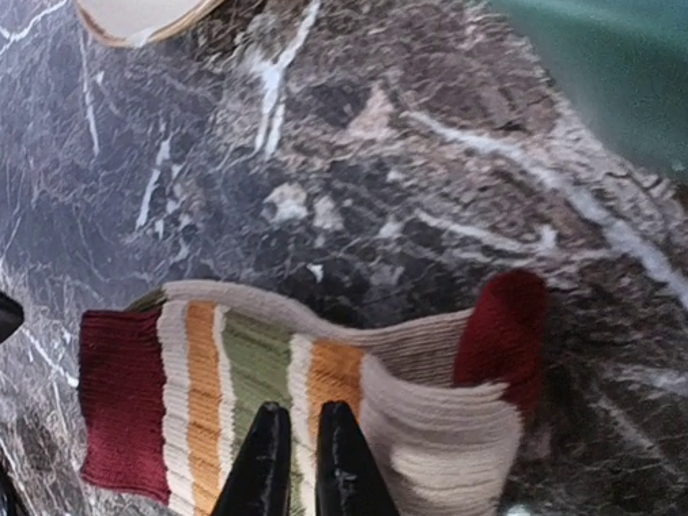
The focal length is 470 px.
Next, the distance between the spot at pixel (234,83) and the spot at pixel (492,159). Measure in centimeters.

9.1 cm

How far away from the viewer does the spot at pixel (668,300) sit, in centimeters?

8.2 cm

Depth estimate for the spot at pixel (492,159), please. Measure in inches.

4.1 in

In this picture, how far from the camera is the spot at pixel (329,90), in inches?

5.0 in

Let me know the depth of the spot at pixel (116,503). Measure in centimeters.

20.1 cm

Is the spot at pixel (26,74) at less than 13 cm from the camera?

nope

